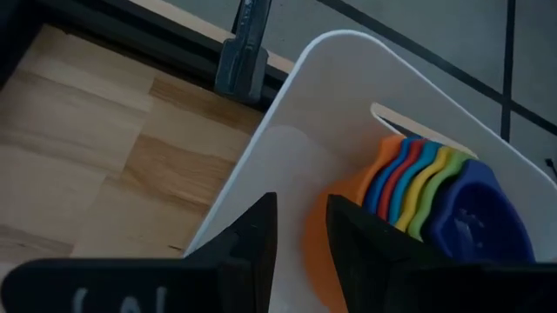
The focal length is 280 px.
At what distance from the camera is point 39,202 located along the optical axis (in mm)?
125

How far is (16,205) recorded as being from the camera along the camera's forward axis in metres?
0.122

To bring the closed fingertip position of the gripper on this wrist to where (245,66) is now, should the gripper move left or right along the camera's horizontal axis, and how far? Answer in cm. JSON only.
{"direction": "left", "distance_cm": 2.8}

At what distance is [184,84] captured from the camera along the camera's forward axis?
0.158m

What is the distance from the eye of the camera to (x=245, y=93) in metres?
0.145

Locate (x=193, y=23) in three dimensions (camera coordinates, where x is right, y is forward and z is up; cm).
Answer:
(-4.6, 14.7, 7.1)

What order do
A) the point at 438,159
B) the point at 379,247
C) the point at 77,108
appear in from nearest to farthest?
the point at 379,247
the point at 438,159
the point at 77,108

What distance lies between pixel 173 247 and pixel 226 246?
8.8 centimetres

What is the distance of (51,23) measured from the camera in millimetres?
141

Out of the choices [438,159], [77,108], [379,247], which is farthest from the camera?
[77,108]

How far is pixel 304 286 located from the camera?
0.501 ft

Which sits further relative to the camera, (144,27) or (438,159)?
(144,27)

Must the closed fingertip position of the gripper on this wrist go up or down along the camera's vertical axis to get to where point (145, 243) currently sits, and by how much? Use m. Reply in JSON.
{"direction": "down", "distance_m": 0.022}

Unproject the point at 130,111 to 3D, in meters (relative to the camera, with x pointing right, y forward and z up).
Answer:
(-0.078, 0.146, 0.025)

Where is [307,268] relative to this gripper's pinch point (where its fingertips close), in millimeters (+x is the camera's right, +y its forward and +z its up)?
(5, 43, -40)

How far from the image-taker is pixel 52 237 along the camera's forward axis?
0.124 metres

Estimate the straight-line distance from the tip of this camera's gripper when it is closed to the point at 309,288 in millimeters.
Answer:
68

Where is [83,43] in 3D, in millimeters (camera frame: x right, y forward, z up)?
(-102, 145, 60)

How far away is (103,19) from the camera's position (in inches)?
5.49

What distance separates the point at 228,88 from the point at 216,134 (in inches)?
1.12

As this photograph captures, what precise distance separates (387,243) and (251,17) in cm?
12.4

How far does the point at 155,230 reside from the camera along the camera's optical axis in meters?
0.138

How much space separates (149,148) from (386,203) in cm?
11.8

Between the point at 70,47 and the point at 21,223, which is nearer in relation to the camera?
the point at 21,223

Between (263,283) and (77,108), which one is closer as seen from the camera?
(263,283)

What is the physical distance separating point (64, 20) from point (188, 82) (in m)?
0.065

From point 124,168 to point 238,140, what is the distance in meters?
0.060
